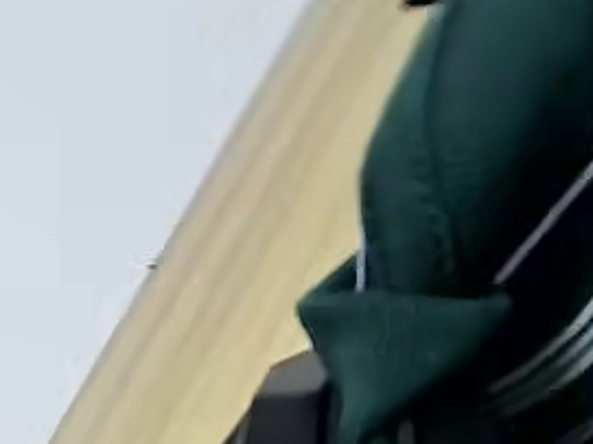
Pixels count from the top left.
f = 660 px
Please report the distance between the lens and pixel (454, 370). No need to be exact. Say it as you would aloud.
Seven centimetres.
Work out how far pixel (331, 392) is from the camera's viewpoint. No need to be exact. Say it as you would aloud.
Seven centimetres.
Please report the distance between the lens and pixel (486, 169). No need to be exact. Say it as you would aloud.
Seven centimetres.
